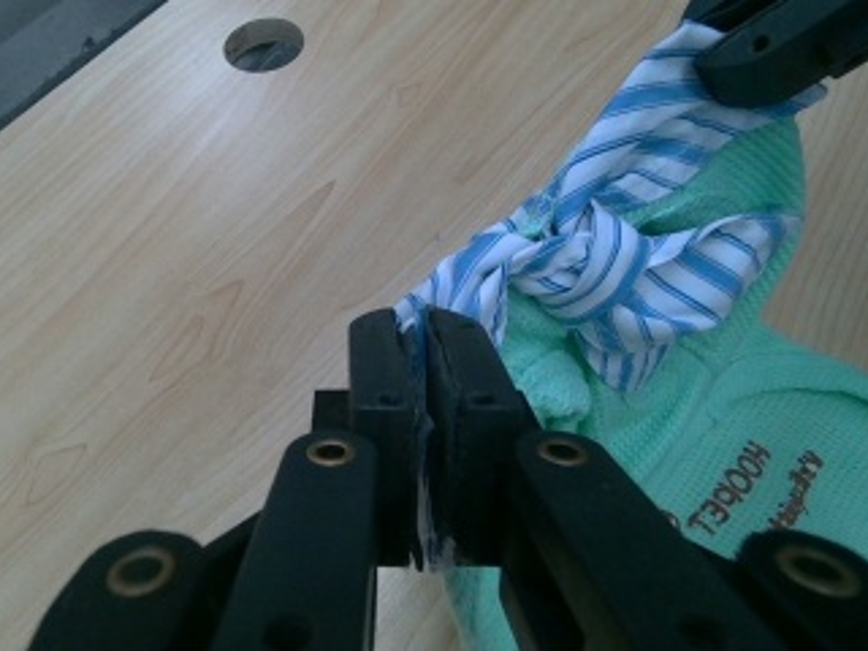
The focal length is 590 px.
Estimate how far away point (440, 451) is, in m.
0.082
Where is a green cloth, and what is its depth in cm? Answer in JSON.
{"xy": [763, 440], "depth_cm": 21.2}
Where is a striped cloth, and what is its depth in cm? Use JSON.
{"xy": [636, 288], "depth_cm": 11.3}
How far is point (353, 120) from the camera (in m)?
0.321
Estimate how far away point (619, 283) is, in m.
0.106
